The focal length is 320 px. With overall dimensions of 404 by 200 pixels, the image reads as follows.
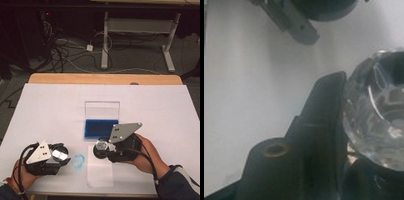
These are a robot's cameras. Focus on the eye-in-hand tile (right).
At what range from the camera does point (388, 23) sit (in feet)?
0.938

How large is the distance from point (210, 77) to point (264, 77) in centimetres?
4.2

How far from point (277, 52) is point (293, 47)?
0.014 m

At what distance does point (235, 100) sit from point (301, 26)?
0.284ft

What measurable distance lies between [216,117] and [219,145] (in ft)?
0.076

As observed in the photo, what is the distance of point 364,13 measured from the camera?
295mm

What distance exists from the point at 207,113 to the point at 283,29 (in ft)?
0.298

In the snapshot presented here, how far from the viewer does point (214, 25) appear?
0.303 m

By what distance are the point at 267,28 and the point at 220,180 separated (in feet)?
0.453

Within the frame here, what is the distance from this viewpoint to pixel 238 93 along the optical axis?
0.261m

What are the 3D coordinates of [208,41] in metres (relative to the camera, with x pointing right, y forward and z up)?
(-0.079, 0.294, 0.051)

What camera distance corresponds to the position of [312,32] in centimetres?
20.6

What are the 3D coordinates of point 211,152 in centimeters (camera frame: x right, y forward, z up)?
(-6.1, 23.7, -3.6)

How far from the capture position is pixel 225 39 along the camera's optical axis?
0.293 m

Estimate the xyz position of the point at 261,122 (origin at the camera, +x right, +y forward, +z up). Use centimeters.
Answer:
(-3.0, 24.5, -1.6)

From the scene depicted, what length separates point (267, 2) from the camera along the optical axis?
20.3cm

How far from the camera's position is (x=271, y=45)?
28.4 cm

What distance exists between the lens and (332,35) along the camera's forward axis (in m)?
0.285
